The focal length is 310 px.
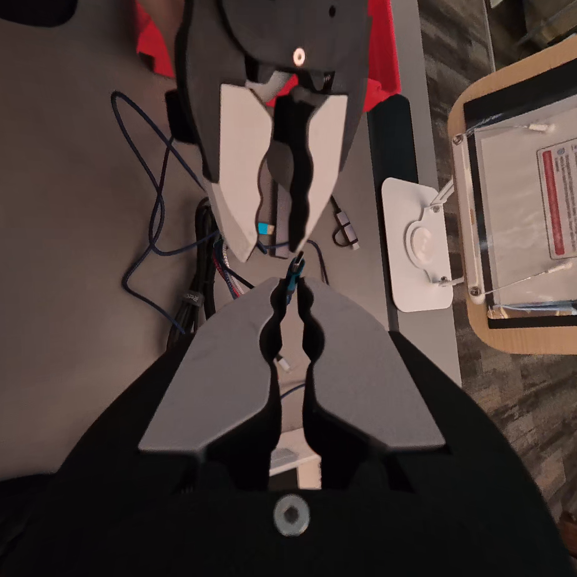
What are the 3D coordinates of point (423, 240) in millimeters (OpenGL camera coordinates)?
(238, 82, -536)

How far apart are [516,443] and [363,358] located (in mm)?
2607

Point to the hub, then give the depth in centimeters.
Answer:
(278,209), 40.0 centimeters

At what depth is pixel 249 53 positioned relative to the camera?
0.129m

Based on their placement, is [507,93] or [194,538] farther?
[507,93]

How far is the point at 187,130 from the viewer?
160 millimetres

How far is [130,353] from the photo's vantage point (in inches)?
11.74

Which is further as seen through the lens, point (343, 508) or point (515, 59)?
point (515, 59)

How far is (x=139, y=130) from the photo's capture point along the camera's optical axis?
33.1cm

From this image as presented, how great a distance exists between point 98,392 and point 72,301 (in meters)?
0.085

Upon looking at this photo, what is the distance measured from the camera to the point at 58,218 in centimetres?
28.5

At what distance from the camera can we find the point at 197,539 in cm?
4.6

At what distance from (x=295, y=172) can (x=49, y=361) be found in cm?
25.8

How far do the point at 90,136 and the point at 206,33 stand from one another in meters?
0.249

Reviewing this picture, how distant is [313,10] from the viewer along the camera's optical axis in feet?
0.439

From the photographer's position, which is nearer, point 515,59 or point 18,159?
point 18,159

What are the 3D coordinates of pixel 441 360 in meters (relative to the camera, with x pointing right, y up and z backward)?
(0.273, -0.129, -0.538)

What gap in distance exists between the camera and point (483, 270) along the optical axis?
0.373m
